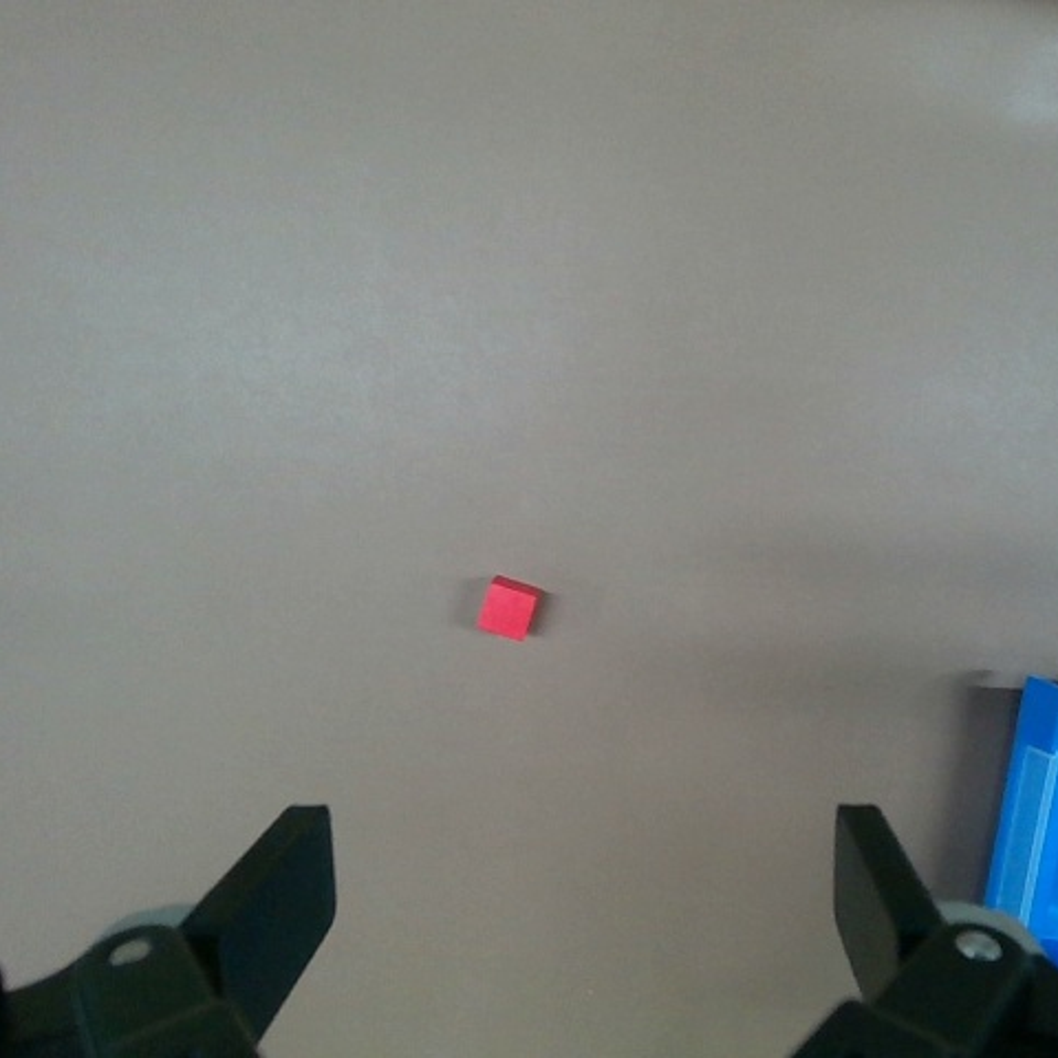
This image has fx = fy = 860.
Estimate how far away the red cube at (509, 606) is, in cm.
60.5
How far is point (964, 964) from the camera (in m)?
0.10
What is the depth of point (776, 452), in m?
0.62
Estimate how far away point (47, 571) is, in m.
0.60
